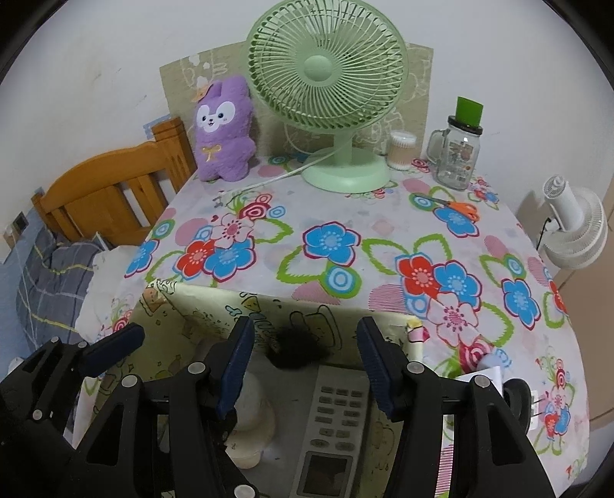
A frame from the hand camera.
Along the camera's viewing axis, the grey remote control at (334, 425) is 144 millimetres out.
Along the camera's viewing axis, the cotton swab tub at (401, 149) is 407 millimetres out.
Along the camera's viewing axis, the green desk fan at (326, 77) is 213 millimetres out.
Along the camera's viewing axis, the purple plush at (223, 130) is 372 millimetres out.
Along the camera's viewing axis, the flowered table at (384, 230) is 318 millimetres out.
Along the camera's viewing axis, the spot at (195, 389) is 63 millimetres out.
